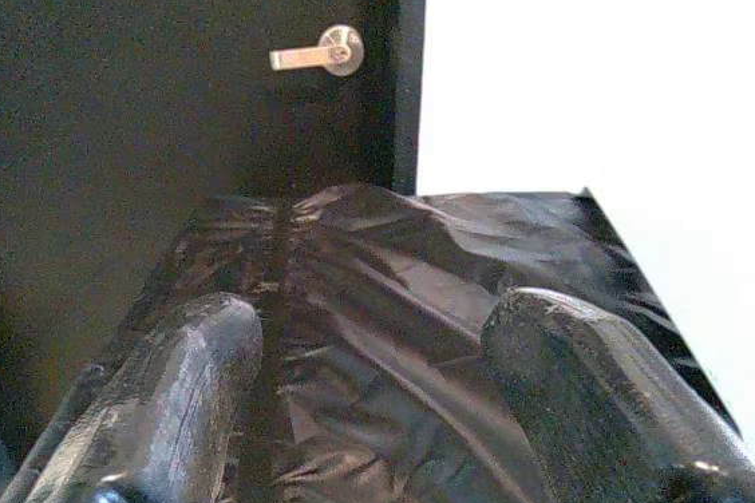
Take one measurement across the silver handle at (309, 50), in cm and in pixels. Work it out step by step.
Real size ≈ 12.8 cm
Endpoints: (272, 50), (363, 50)
Apparent size = 363 - 272 = 91 px
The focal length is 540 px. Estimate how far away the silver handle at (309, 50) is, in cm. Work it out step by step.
Depth = focal length * real size / apparent size = 540 * 12.8 / 91 = 76.0 cm
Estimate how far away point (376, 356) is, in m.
0.337
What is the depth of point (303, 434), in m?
0.276
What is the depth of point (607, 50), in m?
0.662
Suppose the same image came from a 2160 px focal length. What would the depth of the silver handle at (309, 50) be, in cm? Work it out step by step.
Depth = focal length * real size / apparent size = 2160 * 12.8 / 91 = 303.8 cm
